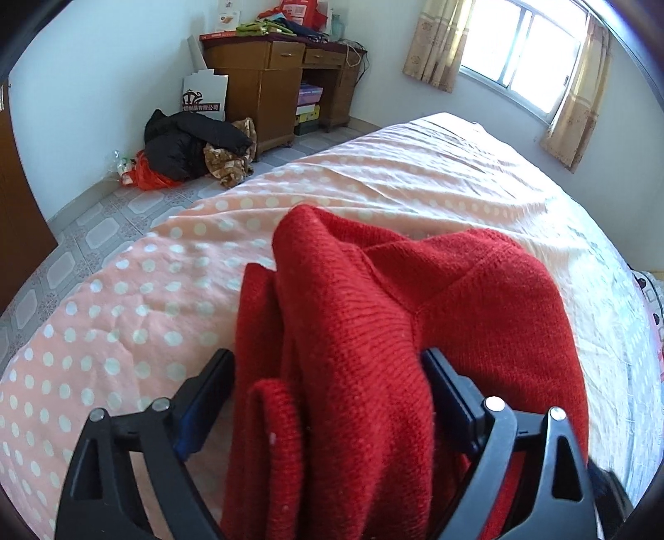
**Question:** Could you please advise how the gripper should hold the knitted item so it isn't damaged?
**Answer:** Grip gently, without snagging the knit.

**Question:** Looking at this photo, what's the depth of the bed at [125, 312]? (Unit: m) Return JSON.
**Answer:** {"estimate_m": 0.109}

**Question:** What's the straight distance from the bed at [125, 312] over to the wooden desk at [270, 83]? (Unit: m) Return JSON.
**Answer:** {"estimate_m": 1.422}

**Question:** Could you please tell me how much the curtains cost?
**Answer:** I'm sorry, but the price of the curtains can't be told from a photo.

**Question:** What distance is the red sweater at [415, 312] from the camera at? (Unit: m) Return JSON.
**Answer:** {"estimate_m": 0.113}

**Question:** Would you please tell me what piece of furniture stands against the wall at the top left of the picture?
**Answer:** It is a brown wooden desk with drawers.

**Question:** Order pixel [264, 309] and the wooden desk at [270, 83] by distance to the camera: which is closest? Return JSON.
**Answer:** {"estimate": "pixel [264, 309]"}

